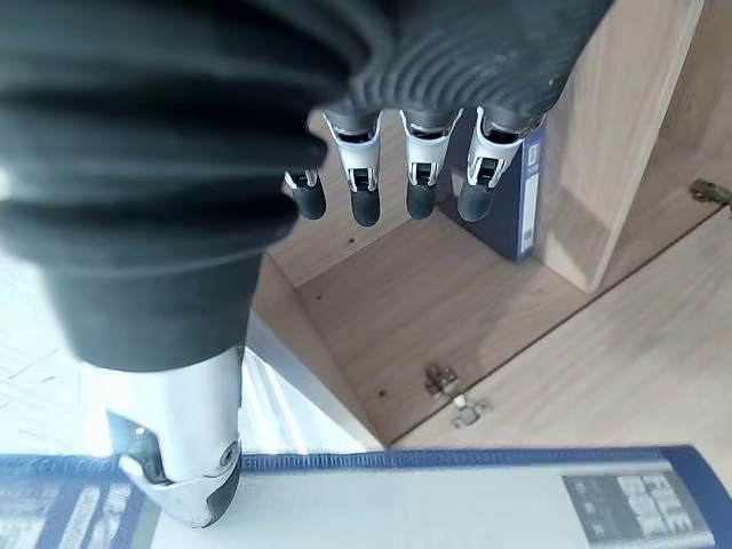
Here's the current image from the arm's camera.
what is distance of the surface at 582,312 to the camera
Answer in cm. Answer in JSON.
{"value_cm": 50.8}
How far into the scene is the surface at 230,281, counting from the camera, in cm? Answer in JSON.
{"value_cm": 6.6}
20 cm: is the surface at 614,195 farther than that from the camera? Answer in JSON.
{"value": true}
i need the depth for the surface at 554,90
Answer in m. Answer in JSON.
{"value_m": 0.079}
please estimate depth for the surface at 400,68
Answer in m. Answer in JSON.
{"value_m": 0.060}
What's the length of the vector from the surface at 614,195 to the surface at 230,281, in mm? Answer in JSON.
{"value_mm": 501}
